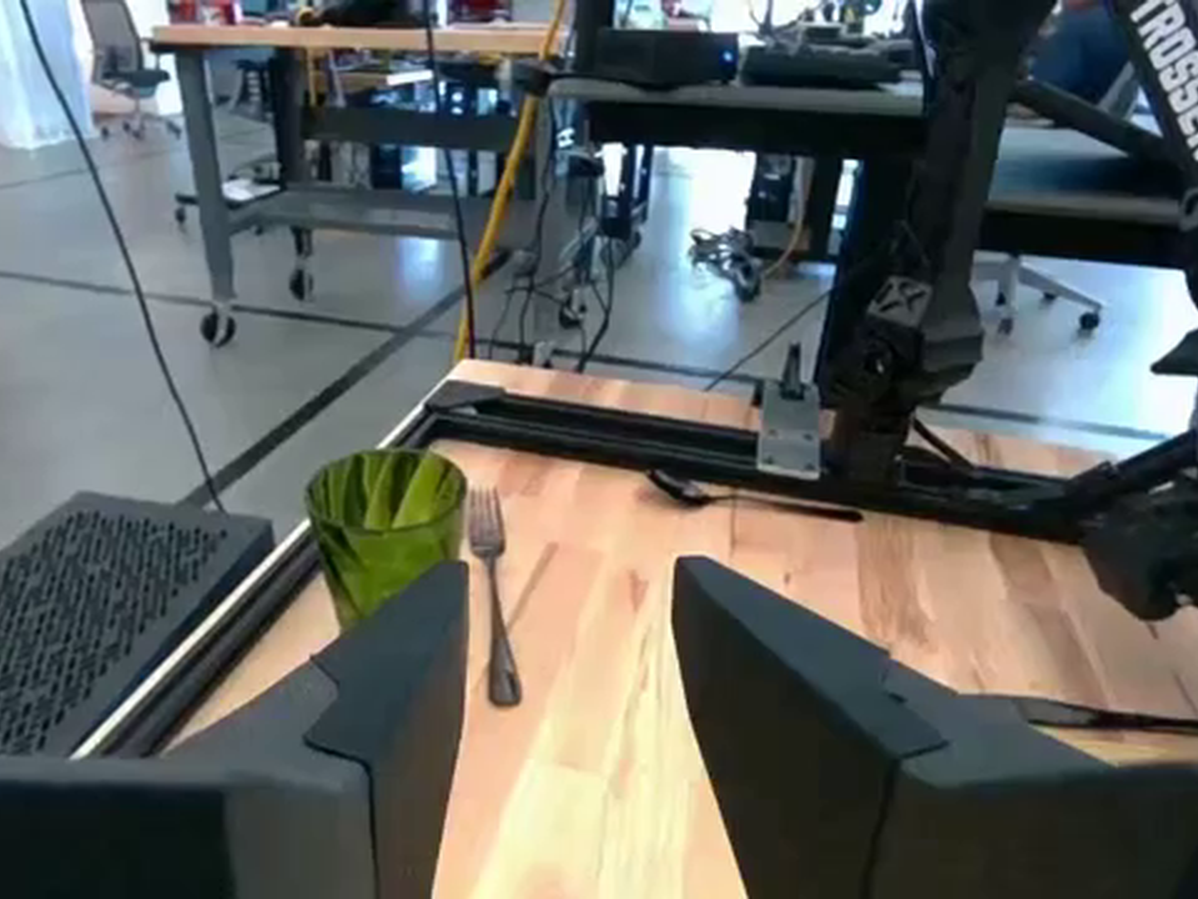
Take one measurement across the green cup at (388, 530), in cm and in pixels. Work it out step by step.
Actual size ≈ 8.1 cm
Edge pixels: (320, 550), (461, 509)
Size in the image = sqrt((461 - 320)^2 + (550 - 509)^2) = 147 px
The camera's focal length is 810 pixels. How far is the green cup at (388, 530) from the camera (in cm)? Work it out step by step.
Depth = focal length * actual size / size in the image = 810 * 8.1 / 147 = 44.6 cm
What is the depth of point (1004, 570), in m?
0.587
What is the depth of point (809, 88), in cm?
84.9
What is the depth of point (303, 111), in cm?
323.2
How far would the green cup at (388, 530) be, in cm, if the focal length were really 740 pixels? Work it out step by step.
Depth = focal length * actual size / size in the image = 740 * 8.1 / 147 = 40.8 cm
